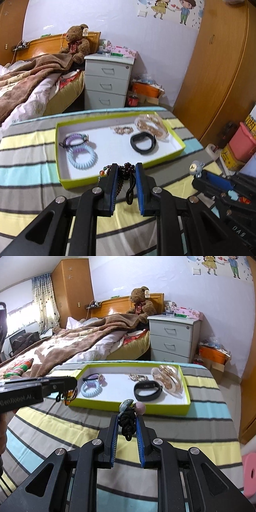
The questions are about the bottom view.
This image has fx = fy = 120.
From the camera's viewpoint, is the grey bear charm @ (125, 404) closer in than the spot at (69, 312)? yep
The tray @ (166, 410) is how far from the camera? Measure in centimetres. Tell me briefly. The estimated depth of the tray @ (166, 410) from the camera is 21.5 centimetres.
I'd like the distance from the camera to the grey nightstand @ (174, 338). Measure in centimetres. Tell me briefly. The z-distance from the camera to the grey nightstand @ (174, 338) is 89.1 centimetres.
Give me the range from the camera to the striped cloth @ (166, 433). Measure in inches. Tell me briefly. From where the picture was taken, the striped cloth @ (166, 433) is about 7.6 inches away.
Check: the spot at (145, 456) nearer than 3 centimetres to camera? nope
